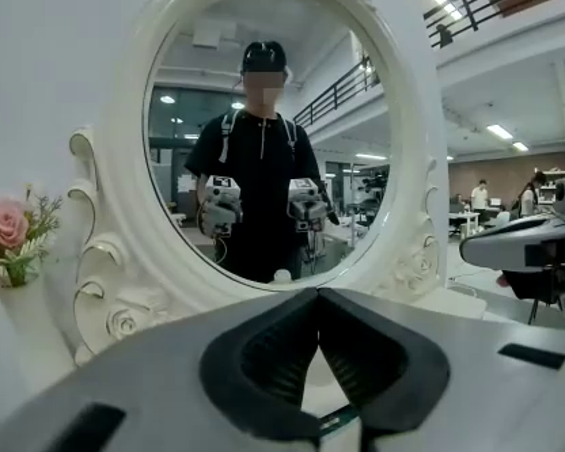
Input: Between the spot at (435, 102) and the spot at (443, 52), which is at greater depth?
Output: The spot at (443, 52).
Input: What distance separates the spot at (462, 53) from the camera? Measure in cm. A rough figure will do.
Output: Approximately 122 cm.
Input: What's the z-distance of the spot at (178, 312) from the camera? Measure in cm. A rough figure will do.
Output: Approximately 26 cm.
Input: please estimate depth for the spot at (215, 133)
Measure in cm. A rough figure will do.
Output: Approximately 64 cm.
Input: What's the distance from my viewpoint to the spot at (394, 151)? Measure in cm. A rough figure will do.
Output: Approximately 38 cm.
